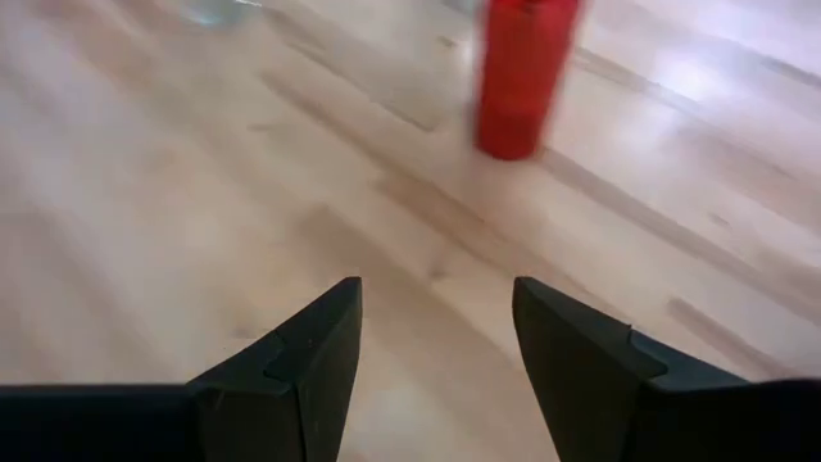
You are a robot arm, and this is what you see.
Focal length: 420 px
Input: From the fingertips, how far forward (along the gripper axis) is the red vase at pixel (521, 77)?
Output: 152 mm
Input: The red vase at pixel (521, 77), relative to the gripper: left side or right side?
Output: right
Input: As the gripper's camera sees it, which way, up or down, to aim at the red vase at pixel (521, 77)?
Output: up
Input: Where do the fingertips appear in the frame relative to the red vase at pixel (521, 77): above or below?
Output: below
